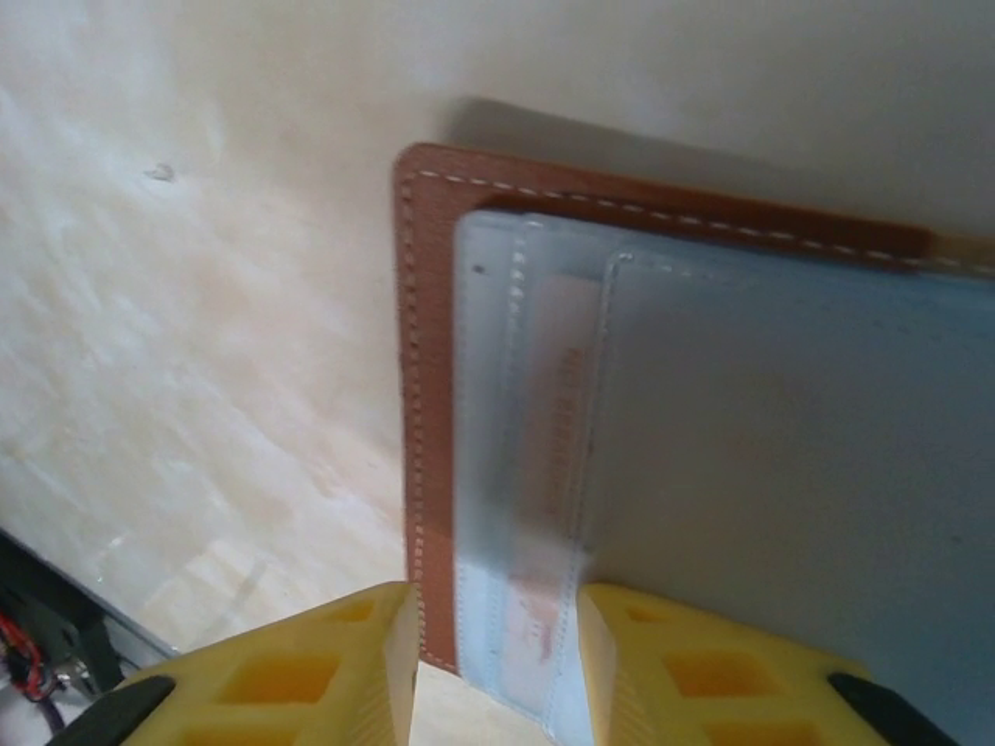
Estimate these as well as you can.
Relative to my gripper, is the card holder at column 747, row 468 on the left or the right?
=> right
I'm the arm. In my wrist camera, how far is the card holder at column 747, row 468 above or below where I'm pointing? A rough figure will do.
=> up by 3 centimetres
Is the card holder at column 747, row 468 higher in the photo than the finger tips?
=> yes
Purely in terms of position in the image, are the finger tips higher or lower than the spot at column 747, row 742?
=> higher
